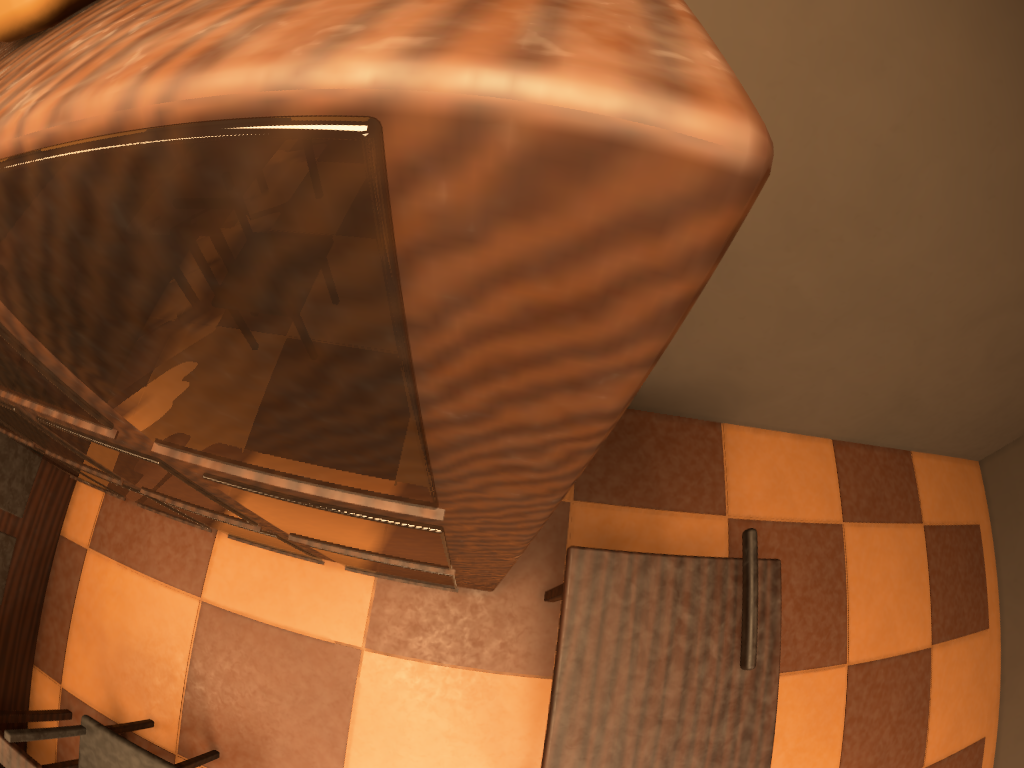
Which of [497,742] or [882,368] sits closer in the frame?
[497,742]

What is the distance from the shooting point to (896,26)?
23.71 inches

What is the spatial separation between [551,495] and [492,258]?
362 millimetres

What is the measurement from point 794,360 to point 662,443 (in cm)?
76.0

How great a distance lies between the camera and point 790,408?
2.10 meters

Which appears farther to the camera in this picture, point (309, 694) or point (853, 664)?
point (853, 664)

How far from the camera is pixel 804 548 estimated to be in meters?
2.00

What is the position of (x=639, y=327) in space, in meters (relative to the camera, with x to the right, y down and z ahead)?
(0.068, -0.030, 0.247)

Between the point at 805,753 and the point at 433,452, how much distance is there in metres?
2.48

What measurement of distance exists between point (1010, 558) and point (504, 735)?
3561mm

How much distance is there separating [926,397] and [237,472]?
2.83 metres

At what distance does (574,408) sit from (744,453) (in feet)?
7.40

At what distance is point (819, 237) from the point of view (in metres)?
1.21

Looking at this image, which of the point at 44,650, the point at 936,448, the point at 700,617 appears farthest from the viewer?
the point at 936,448

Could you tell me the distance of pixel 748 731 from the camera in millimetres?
988

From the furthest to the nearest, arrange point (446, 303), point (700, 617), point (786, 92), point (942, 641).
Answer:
point (942, 641)
point (700, 617)
point (786, 92)
point (446, 303)

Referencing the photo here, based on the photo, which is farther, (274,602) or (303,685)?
(274,602)

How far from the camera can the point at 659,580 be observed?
120.9 centimetres

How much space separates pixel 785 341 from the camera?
167.2 cm

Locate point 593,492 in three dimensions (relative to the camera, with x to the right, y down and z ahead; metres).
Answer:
(0.367, 0.488, 2.080)

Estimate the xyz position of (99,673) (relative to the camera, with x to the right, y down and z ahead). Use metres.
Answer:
(-1.954, 1.371, 1.339)

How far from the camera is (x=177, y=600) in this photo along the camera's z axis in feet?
5.28

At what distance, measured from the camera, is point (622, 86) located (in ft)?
0.48
